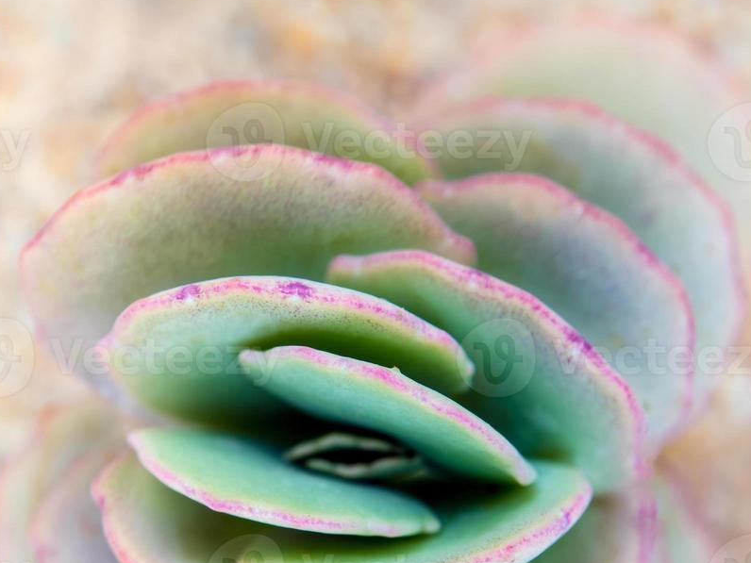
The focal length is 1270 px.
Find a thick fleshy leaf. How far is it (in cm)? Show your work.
Position in the image: (214, 230)
Endpoints: (22, 267), (413, 193)
Size in pixels = sqrt((413 - 22)^2 + (267 - 193)^2) = 398 px
Real size ≈ 5.3 cm
Distance = focal length * real size / size in pixels = 1270 * 5.3 / 398 = 16.9 cm
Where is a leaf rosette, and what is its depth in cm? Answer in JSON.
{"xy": [392, 421], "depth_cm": 16.1}
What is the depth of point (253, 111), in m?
0.180
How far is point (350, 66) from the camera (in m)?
0.242
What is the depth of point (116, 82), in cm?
23.9
